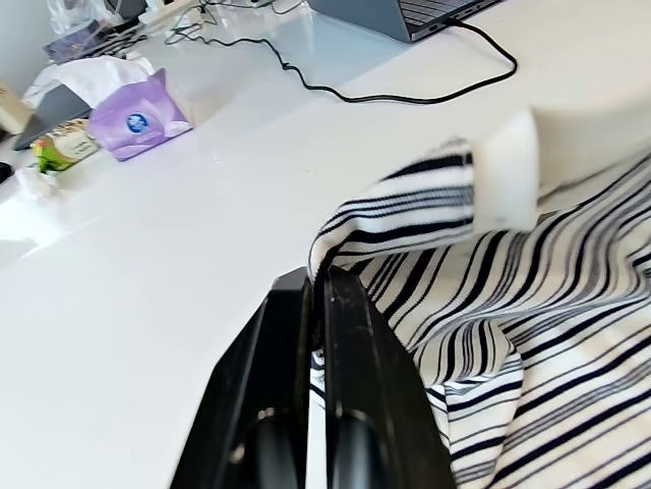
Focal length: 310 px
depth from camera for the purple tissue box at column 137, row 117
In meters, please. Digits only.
0.399
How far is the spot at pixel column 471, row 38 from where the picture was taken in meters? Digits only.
0.381
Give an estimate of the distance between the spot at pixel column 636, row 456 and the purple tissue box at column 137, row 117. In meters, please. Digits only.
0.536
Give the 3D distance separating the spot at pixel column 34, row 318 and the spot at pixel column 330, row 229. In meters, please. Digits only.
0.359
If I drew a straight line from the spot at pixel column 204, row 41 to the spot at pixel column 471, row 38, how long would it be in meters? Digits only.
0.596
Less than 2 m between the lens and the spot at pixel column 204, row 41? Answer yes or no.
yes
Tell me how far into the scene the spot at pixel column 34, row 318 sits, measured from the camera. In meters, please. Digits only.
0.294
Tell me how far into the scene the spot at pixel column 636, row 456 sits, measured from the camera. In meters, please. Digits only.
0.126
